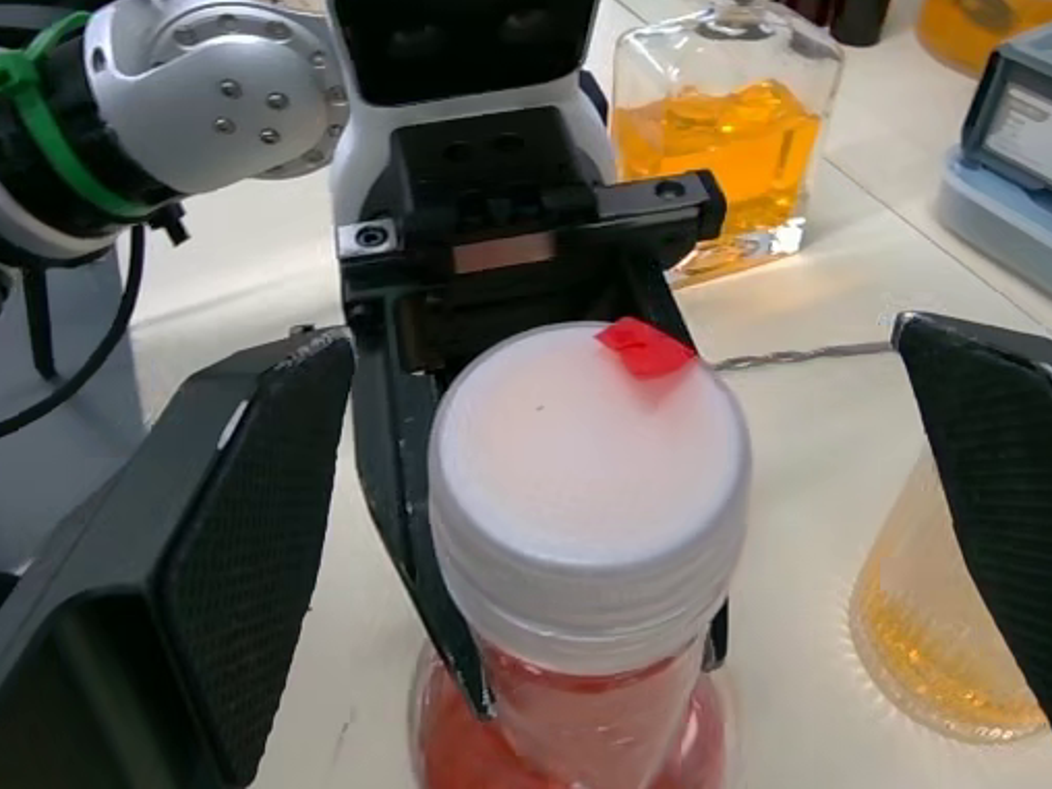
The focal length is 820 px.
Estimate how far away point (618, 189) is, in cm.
15.9
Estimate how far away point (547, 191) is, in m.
0.15
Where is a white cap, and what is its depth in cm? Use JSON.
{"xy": [587, 487], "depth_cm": 8.5}
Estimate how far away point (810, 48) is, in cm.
35.4
